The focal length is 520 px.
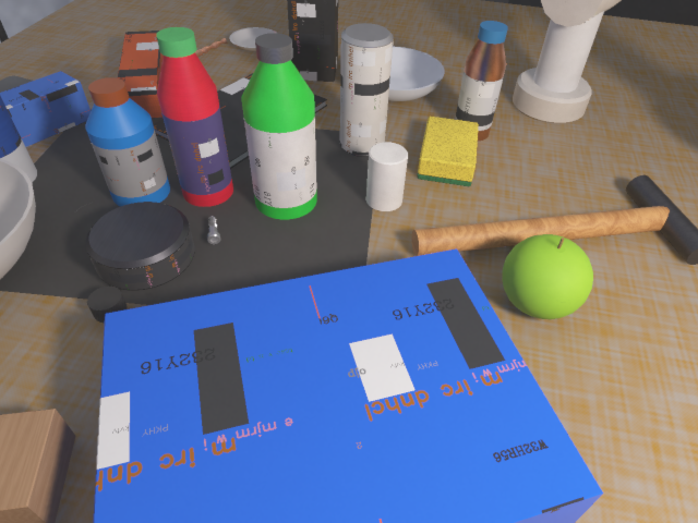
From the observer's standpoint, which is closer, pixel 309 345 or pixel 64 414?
pixel 309 345

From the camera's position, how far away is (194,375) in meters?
0.329

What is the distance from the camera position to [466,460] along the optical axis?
0.964 feet

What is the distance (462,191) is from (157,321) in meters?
0.348

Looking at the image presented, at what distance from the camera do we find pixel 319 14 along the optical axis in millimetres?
667

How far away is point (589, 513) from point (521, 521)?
0.288 feet

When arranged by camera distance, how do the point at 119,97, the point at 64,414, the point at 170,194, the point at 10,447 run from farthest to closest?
1. the point at 170,194
2. the point at 119,97
3. the point at 64,414
4. the point at 10,447

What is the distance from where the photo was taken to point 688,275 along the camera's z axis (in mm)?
483

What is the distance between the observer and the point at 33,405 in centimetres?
37.7

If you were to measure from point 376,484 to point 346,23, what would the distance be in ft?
2.608

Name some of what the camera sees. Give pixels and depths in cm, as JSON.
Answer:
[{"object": "sponge", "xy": [448, 151], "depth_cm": 56.7}, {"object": "hammer", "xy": [579, 227], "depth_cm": 49.5}, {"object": "bottle", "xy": [125, 145], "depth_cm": 47.8}]

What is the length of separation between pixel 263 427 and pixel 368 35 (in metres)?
0.393

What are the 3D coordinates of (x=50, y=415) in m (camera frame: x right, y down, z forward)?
(-0.185, 0.096, 0.330)

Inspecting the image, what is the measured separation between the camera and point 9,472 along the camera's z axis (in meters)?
0.305

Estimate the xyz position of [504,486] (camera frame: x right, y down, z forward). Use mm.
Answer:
(86, 124, 284)

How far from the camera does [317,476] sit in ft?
0.939

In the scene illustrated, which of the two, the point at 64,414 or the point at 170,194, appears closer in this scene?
the point at 64,414

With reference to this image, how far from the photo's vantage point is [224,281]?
46.3cm
